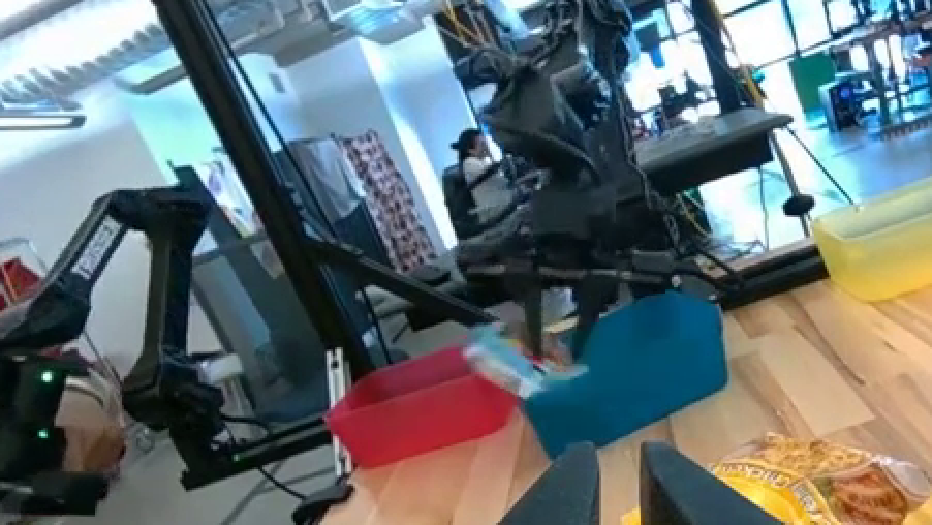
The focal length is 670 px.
With the blue tray located at 656,356 as reference, camera depth of the yellow packet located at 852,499: closer.
For the yellow packet to get to the blue tray located at 656,356, it must be dragged across the image to the left.
The way the yellow packet must go, vertically in the frame, to land at the blue tray located at 656,356 is up.
